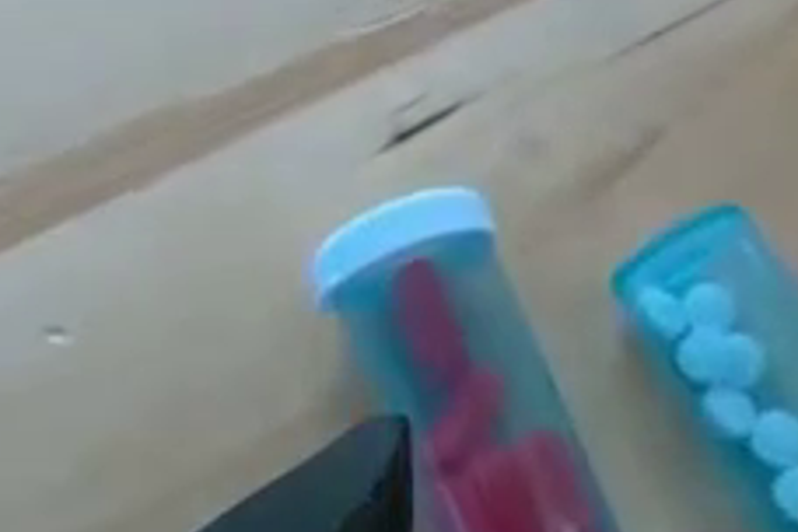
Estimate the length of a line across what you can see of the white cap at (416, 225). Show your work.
Real size ≈ 2.7 cm
Endpoints: (308, 274), (481, 197)
Size in the image = √((481 - 308)² + (274 - 197)²) = 189 px
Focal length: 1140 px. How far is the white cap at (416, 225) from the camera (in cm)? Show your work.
Depth = focal length · real size / size in the image = 1140 · 2.7 / 189 = 16.3 cm
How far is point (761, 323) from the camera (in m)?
0.157
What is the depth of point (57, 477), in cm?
14.8
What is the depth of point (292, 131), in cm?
16.8
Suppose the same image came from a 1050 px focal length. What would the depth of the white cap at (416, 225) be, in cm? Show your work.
Depth = focal length · real size / size in the image = 1050 · 2.7 / 189 = 15.0 cm
